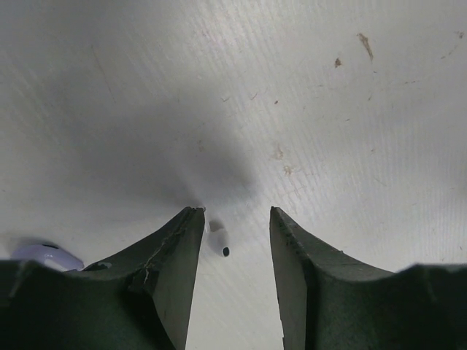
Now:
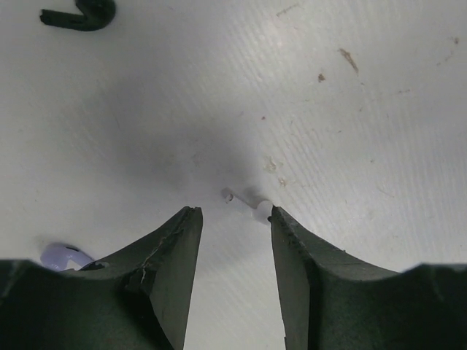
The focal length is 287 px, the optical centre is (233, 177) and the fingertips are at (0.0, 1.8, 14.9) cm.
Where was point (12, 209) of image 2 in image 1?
out of view
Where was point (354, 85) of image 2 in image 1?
[367, 73]
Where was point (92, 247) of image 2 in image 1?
[74, 244]
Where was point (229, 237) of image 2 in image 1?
[226, 228]
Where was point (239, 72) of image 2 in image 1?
[256, 50]
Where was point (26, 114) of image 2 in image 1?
out of view
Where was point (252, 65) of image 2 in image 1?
[270, 43]
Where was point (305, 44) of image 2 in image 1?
[326, 25]
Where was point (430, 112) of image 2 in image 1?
[429, 104]
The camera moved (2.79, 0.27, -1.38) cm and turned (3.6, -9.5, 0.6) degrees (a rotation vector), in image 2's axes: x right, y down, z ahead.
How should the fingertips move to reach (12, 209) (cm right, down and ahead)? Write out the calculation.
Same point in image 1: out of view, so can't triangulate
Estimated depth ~ 15.7 cm
Right of the camera ~ -12.3 cm
Down from the camera ~ 1.8 cm
Offset = (right, down, depth) - fingertips = (-12.3, 1.8, 15.7) - (0.0, 1.8, 14.9) = (-12.3, 0.0, 0.8) cm
Between the fingers? no
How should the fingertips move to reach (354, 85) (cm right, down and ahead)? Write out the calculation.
Same point in image 1: (367, 73)
Lens distortion: small
Without the rotation = (367, 73) rotated by (-3.6, 9.5, -0.6) degrees = (425, 82)
Shift in x = 425 - 354 = 71 px
Pixels from centre = 425 - 233 = 192 px
Depth = (focal length * move right - pixels from centre * move ahead) / shift = (287 * 2.79 - 192 * (-1.38)) / 71 = (800.73 - (-264.96)) / 71 = 1065.69 / 71 = 15.0 cm
Right of the camera = (x - centre x) * depth / focal length = (354 - 233) * 15.0 / 287 = 6.3 cm
Down from the camera = (y - centre y) * depth / focal length = (85 - 177) * 15.0 / 287 = -4.8 cm
Offset = (right, down, depth) - fingertips = (6.3, -4.8, 15.0) - (0.0, 1.8, 14.9) = (6.3, -6.6, 0.1) cm
Between the fingers? no
